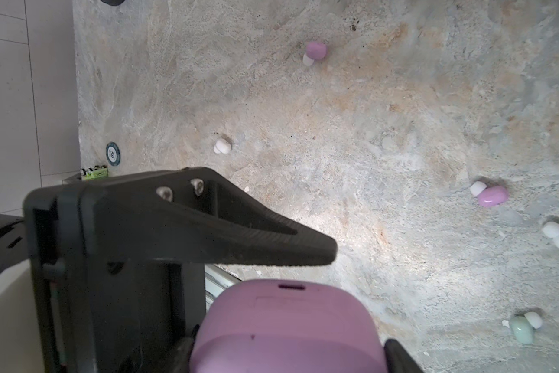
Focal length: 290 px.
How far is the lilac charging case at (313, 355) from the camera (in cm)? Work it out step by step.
Real span ≈ 5.6 cm
Opposite edges: (193, 349), (384, 359)
Span in the image = √((384 - 193)² + (359 - 349)²) = 191 px
Distance from the camera = focal length × real span / span in the image = 290 × 5.6 / 191 = 8.5 cm
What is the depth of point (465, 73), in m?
0.25
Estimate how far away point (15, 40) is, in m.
0.52
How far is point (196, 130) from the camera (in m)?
0.42
